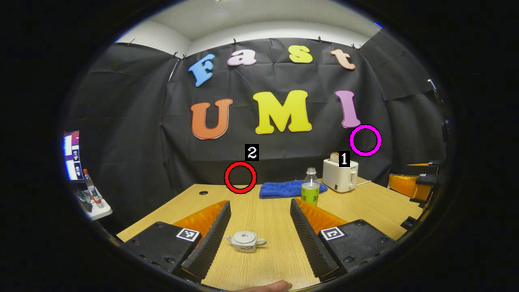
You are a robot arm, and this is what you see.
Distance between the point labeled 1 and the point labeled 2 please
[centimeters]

Around 87.2 centimetres.

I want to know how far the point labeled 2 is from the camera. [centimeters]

Around 75.2 centimetres.

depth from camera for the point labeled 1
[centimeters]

Around 65.4 centimetres.

